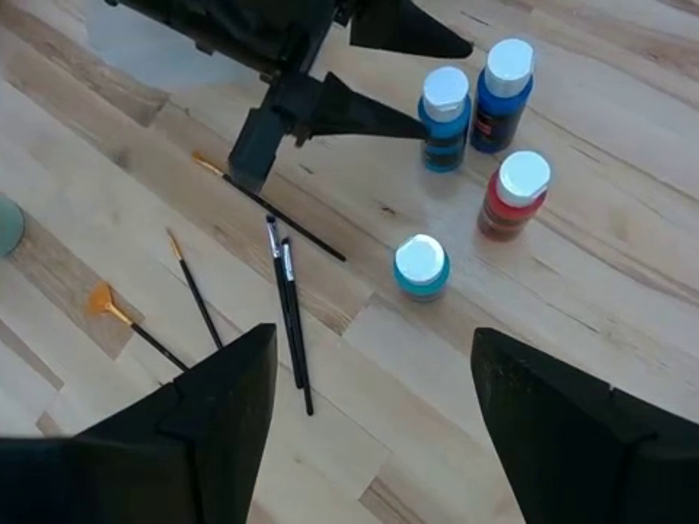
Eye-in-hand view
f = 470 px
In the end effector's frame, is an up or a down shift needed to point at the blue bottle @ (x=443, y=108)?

up

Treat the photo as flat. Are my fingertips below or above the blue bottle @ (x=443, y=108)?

below

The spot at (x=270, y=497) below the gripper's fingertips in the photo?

yes

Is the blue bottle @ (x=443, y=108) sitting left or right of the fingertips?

right

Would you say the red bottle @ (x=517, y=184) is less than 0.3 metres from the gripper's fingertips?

yes

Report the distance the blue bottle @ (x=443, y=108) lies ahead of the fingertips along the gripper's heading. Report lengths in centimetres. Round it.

around 20 centimetres

